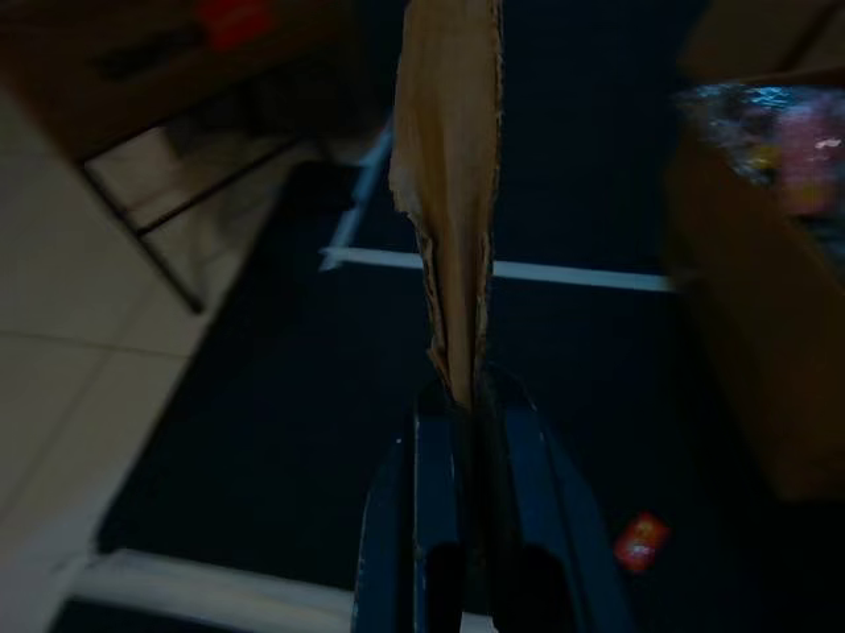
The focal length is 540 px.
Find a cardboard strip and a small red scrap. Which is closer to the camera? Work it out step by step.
Cardboard strip: pixel (449, 173), depth ≈ 9.6 cm
Small red scrap: pixel (641, 538), depth ≈ 69.7 cm
Comparison: 9.6 < 69.7
Closer to the camera: cardboard strip
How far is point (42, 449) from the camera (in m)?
0.906
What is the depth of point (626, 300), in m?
0.932
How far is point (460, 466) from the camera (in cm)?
7.5
